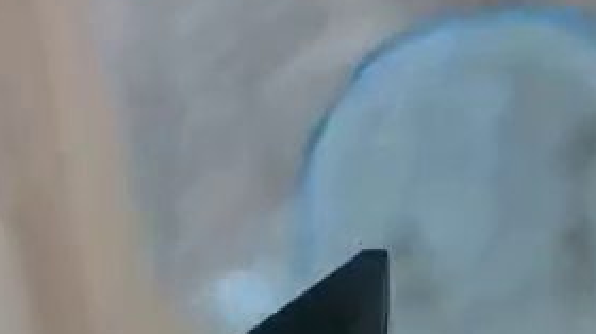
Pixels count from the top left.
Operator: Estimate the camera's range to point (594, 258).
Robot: around 9.0 inches
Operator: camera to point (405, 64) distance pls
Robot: around 9.5 inches
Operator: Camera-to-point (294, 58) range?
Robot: around 9.9 inches
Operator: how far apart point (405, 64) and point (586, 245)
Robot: around 3.5 inches
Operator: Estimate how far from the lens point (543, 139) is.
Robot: around 9.1 inches
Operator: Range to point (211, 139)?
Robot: around 10.2 inches
